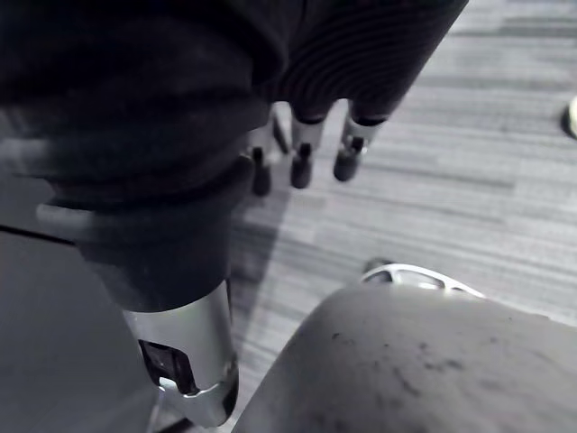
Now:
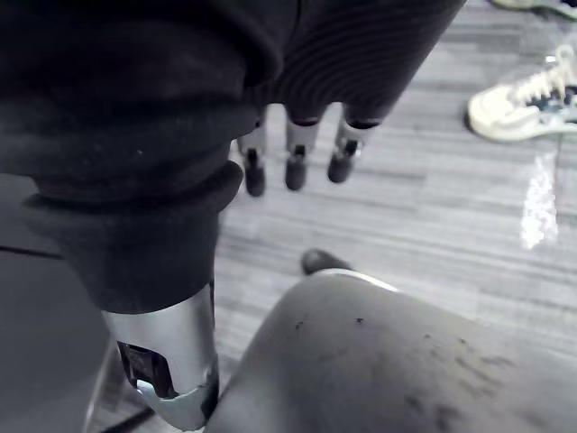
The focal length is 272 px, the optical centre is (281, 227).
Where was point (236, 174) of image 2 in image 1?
on the gripper
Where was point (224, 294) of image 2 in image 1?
[280, 301]
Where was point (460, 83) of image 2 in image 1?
[554, 81]
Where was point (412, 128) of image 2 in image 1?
[498, 130]
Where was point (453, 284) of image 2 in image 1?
[546, 308]
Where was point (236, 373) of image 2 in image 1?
on the gripper
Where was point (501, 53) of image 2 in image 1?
out of view
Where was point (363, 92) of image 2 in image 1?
on the gripper
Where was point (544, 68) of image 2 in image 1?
out of view
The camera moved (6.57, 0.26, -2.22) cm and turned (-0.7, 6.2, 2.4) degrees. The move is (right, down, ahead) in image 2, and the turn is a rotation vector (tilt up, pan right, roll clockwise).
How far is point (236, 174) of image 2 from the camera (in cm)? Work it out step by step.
In image 1: it moves with the camera, so can't triangulate
Estimated depth ~ 6.8 cm
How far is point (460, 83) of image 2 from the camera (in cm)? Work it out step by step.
In image 1: (554, 81)
Lens distortion: too large to triangulate
Estimated depth ~ 54.3 cm
